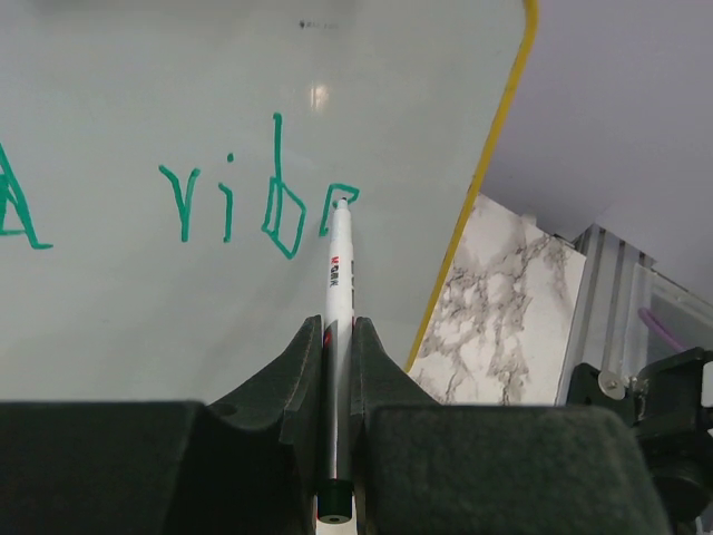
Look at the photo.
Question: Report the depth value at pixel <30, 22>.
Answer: 13.0 cm

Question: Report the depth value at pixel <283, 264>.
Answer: 22.6 cm

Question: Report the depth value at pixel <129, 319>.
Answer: 20.8 cm

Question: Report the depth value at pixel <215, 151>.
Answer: 17.6 cm

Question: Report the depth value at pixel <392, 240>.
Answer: 24.7 cm

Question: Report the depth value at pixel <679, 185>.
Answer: 47.4 cm

